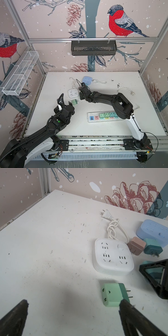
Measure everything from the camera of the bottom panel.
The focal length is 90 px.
- side shift to align with the green plug seen at (111, 294): Right 8 centimeters
- TCP approach distance the green plug seen at (111, 294): 7 centimeters
